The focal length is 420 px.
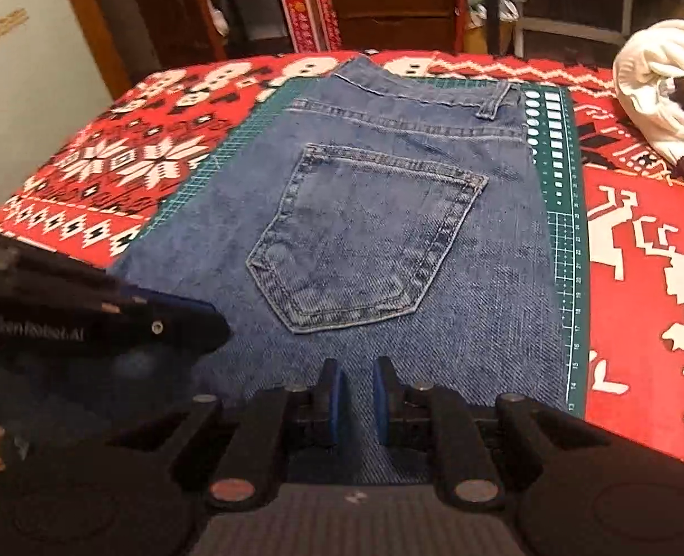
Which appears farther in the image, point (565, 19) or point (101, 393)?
point (565, 19)

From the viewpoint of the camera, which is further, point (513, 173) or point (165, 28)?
point (165, 28)

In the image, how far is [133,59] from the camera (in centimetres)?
236.7

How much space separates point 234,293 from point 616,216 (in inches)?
9.05

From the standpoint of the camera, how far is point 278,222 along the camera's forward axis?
0.242 metres

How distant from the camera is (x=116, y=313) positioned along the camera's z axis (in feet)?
0.451

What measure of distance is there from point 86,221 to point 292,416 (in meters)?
0.336

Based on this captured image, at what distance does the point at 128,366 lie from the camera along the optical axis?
0.197 m

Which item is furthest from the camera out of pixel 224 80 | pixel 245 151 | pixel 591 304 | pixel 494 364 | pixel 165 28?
pixel 165 28

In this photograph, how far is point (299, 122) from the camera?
29.1 cm

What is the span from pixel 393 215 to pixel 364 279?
0.044m

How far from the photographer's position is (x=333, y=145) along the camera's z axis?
10.66 inches

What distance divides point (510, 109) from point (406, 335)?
18.3cm

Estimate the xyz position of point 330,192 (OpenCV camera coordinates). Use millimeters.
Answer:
(-7, -51, 246)

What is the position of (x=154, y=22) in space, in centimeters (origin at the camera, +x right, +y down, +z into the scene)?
(-113.3, -151.5, 196.2)

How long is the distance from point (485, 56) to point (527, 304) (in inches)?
13.97

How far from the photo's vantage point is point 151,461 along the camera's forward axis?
0.060 metres

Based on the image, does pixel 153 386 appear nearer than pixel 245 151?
Yes

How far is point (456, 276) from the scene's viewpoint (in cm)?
19.1

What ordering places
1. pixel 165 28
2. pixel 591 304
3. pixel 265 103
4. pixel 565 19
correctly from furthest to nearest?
pixel 165 28
pixel 565 19
pixel 265 103
pixel 591 304

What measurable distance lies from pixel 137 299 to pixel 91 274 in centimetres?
3.7

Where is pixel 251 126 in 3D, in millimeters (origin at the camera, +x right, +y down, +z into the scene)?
(-85, -142, 368)

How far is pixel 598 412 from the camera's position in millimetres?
146
